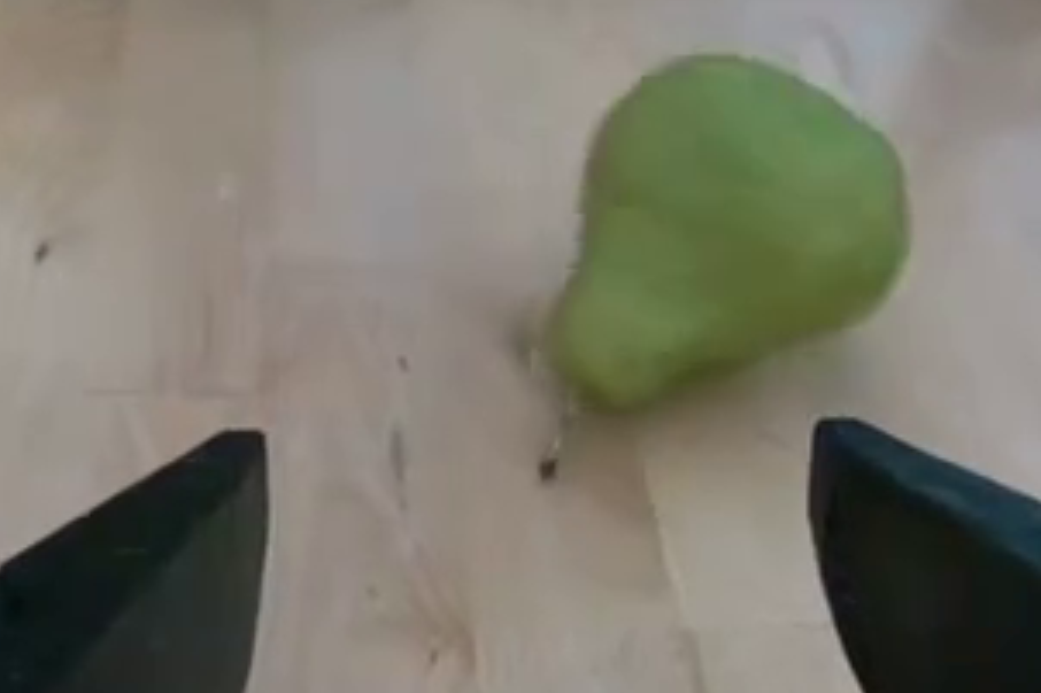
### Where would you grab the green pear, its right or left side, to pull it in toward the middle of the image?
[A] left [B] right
A

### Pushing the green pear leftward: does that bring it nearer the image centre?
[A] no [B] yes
B

